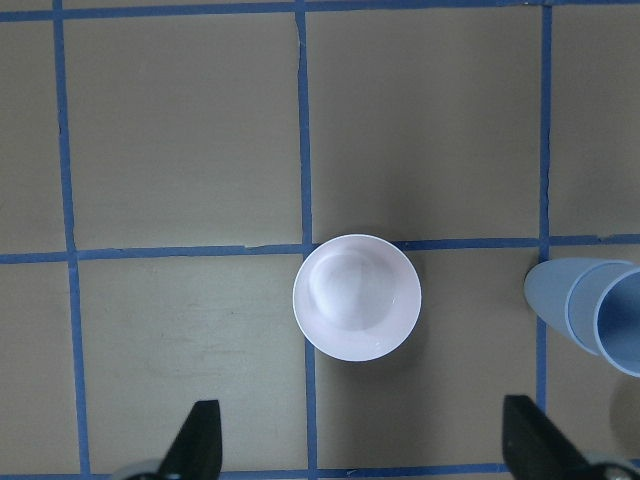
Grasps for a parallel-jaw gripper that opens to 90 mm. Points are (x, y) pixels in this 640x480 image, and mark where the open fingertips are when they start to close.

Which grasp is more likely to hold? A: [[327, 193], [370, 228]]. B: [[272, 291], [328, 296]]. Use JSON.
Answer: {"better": "B", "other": "finger_hits_object"}

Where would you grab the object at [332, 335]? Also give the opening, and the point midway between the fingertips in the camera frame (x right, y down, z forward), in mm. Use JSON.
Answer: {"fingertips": [[380, 283], [421, 268]], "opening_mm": 44, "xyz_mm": [78, 34, 459]}

